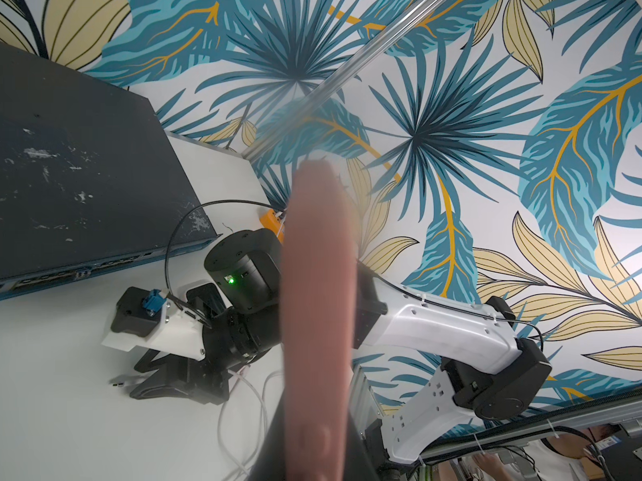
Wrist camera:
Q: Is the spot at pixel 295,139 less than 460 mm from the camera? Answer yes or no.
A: No
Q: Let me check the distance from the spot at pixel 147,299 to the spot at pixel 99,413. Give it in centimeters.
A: Around 13.7 cm
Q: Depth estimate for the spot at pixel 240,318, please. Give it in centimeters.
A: Around 30.4 cm
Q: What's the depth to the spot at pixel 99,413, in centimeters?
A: Around 26.8 cm
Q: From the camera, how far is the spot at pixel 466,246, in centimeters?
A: Around 72.8 cm
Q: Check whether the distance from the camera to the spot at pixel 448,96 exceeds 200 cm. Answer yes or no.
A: No
